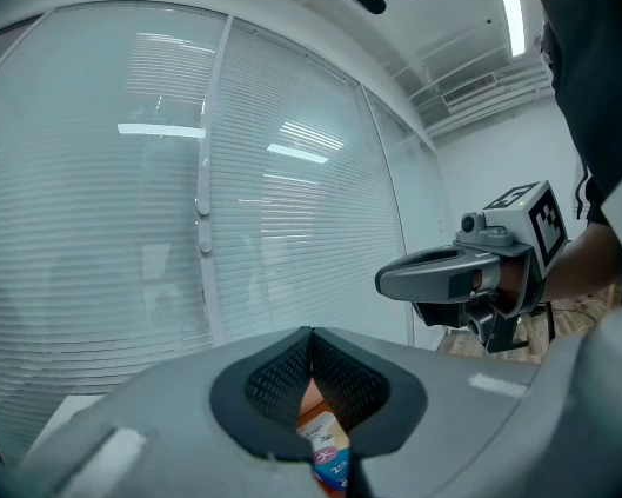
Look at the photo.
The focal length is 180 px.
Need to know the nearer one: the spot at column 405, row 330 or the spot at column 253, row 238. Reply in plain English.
The closer one is the spot at column 253, row 238.

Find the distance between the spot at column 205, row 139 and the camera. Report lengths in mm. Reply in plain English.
Around 427 millimeters.

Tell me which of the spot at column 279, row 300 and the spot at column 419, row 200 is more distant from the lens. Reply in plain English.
It's the spot at column 419, row 200.

